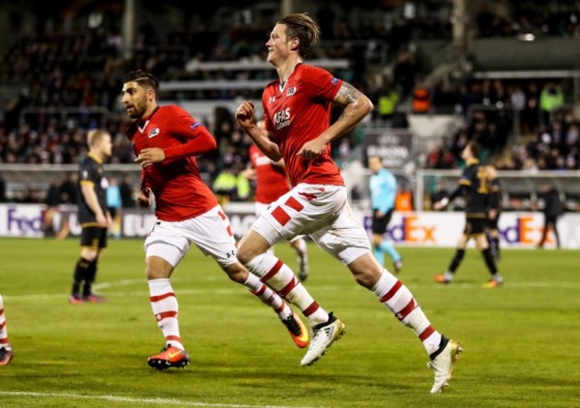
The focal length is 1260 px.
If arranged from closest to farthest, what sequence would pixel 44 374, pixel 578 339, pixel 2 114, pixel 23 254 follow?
1. pixel 44 374
2. pixel 578 339
3. pixel 23 254
4. pixel 2 114

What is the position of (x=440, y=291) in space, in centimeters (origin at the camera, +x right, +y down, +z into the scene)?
(241, 141, 2020)

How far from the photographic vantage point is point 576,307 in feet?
56.5

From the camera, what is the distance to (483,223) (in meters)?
21.5

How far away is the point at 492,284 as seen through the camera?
21.2 m

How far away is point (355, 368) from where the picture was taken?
10.9 m

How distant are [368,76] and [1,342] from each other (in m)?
39.4

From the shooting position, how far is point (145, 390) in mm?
9398

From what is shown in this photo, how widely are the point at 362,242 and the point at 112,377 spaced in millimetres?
2369

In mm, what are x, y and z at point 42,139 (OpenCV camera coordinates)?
(-9608, -2510, 48938)

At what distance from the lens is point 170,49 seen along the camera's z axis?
57.0 metres

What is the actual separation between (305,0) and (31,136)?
1403 cm

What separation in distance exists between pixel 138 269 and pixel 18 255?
5791 millimetres

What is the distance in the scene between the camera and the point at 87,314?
16078 millimetres

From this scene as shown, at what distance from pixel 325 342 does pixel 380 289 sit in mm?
911

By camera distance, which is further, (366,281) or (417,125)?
(417,125)

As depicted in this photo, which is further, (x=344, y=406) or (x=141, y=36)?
(x=141, y=36)

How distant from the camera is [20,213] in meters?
41.3

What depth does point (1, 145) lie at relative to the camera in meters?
49.2

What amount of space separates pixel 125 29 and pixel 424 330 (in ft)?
165

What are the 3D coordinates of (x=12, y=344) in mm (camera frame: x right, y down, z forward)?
(-2787, 1414, 12688)

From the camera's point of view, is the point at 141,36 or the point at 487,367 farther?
the point at 141,36

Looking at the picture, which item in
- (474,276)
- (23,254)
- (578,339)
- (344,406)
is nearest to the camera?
(344,406)
